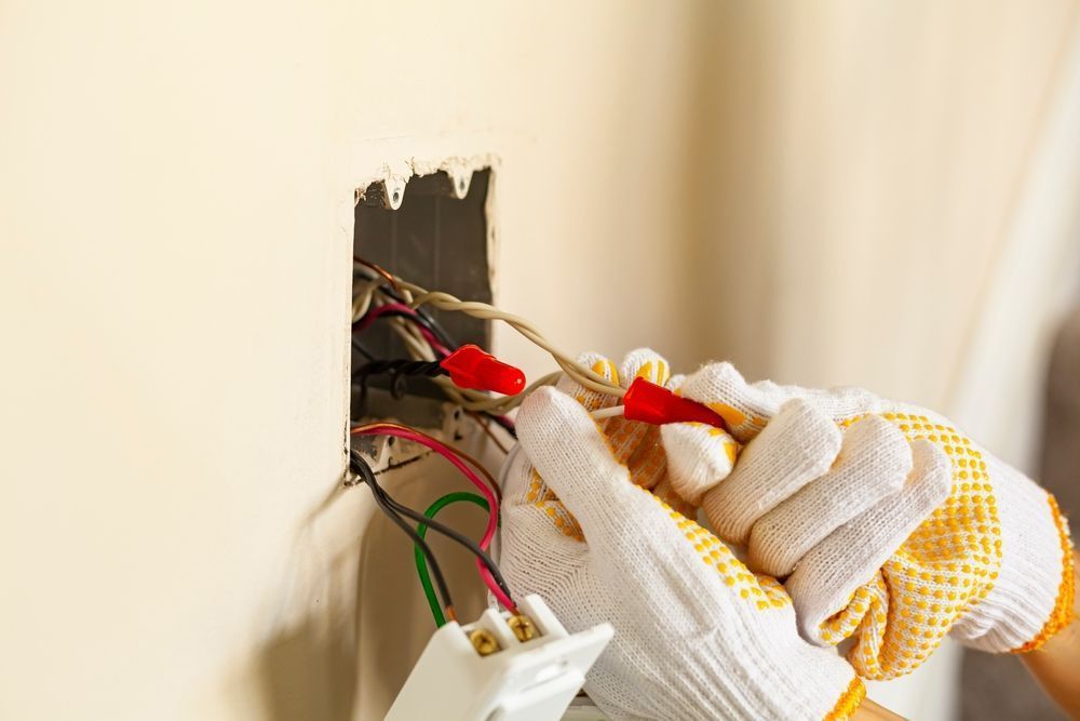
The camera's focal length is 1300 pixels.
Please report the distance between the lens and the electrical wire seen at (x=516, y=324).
23.2 inches.
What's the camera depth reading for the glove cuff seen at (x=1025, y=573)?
22.5 inches.
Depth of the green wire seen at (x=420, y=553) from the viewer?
21.1 inches.
